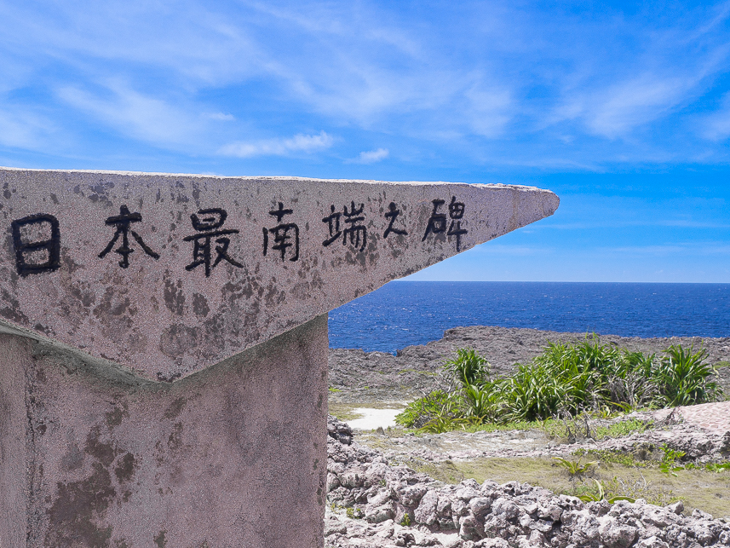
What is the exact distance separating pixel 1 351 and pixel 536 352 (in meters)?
13.9

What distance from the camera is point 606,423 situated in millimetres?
6018

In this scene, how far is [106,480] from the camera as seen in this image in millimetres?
2048

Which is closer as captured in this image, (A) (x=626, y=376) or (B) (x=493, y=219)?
(B) (x=493, y=219)

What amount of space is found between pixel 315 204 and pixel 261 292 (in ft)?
1.38

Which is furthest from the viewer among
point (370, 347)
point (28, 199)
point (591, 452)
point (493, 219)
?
point (370, 347)

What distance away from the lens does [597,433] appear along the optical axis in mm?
5605

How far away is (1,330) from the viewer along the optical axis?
6.75ft

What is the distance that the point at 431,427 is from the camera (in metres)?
6.89

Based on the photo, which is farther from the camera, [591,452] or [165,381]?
[591,452]

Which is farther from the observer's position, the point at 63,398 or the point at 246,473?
the point at 246,473

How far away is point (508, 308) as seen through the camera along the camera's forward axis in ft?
191

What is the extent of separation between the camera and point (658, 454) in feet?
16.3

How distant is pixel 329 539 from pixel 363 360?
35.3ft

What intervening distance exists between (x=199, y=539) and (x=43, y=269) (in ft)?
4.03

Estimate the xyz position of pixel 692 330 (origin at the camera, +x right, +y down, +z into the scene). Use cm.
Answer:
(1922, 329, 3315)

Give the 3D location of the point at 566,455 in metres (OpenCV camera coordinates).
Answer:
(1.76, 1.59, 4.96)

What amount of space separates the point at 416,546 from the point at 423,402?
16.1ft

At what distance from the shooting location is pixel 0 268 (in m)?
1.71

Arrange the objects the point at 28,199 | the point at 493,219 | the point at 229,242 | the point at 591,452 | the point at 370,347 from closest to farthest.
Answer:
the point at 28,199, the point at 229,242, the point at 493,219, the point at 591,452, the point at 370,347

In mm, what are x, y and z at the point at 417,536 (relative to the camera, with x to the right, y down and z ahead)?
(305, 1514, 3272)

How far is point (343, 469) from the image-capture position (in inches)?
168

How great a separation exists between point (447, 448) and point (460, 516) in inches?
90.1
